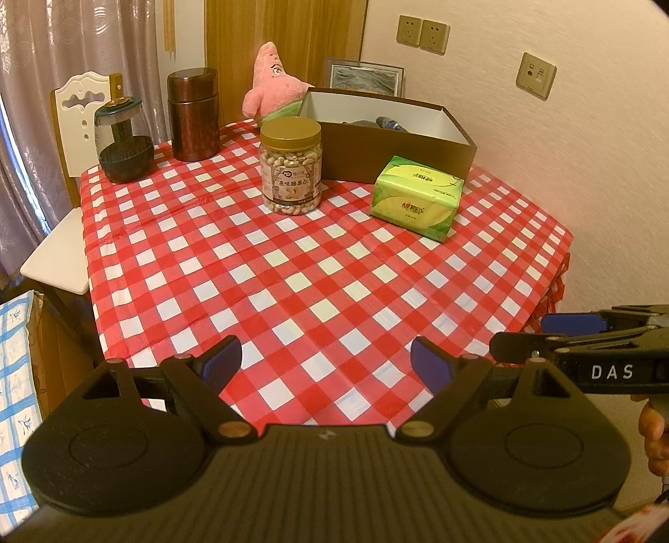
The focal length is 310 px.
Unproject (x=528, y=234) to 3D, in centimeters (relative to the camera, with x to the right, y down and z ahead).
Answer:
(40.4, -6.0, 53.0)

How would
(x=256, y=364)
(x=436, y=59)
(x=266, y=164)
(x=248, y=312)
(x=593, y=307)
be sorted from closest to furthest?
(x=256, y=364) → (x=248, y=312) → (x=266, y=164) → (x=593, y=307) → (x=436, y=59)

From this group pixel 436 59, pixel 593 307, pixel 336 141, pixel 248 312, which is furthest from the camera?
pixel 436 59

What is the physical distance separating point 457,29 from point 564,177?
17.65 inches

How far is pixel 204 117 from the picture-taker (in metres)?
0.556

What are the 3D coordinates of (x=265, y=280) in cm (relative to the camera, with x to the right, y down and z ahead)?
(-8.0, 2.1, 40.2)

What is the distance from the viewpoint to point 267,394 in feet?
0.968

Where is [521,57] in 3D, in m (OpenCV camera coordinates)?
(0.437, -0.466, 0.481)

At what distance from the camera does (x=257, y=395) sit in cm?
29.3

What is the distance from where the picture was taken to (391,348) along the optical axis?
13.70 inches

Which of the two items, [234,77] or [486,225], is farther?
[234,77]

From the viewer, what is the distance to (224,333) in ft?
1.112

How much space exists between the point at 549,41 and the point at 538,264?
49.3 cm

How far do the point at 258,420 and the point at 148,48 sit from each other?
60.82 inches

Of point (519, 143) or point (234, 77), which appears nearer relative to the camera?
point (519, 143)

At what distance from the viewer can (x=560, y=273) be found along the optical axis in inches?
23.75

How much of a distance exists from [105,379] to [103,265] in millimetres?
417

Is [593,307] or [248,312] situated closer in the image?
[248,312]

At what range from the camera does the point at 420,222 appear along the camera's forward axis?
47.3cm

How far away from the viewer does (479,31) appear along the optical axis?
1.716ft

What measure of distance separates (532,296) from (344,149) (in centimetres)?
41.0

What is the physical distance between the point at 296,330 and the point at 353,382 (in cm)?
9.0

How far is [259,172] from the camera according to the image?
584mm
